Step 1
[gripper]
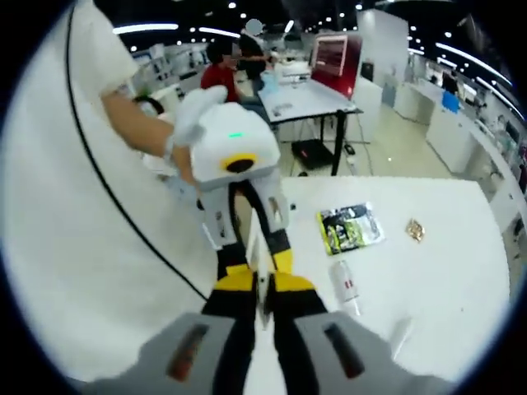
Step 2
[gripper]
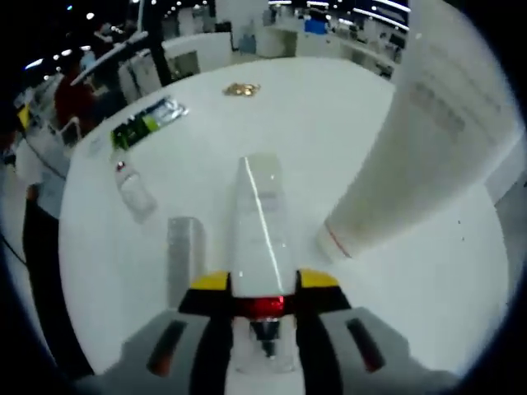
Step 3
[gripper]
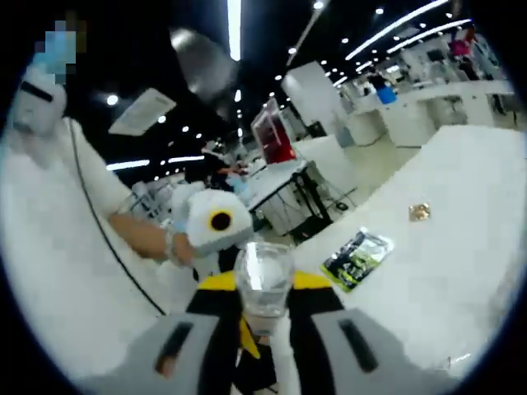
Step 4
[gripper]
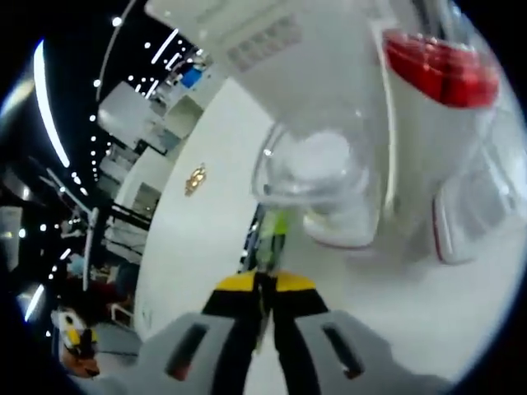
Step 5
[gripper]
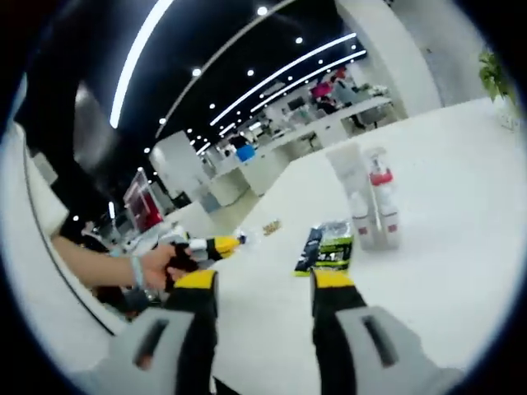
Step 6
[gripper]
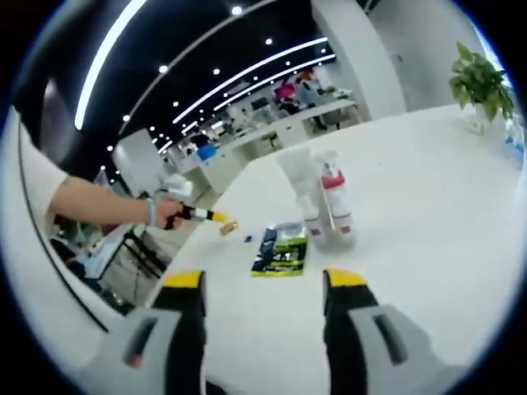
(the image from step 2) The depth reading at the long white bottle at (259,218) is 12.0 centimeters.
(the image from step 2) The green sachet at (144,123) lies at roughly 24.5 centimeters from the camera.
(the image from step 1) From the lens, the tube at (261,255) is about 10.5 centimeters away.
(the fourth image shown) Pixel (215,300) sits 7.4 centimeters from the camera.
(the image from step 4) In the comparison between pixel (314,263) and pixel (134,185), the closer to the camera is pixel (314,263).
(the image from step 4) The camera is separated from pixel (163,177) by 170.8 centimeters.
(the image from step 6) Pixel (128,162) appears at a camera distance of 334.7 centimeters.
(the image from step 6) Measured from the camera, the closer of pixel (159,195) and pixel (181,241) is pixel (159,195).
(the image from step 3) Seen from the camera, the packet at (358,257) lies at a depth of 33.3 centimeters.
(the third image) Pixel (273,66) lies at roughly 337.2 centimeters from the camera.
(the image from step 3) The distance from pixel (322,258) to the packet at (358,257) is 9.8 centimeters.
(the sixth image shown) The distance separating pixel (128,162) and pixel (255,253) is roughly 463.9 centimeters.
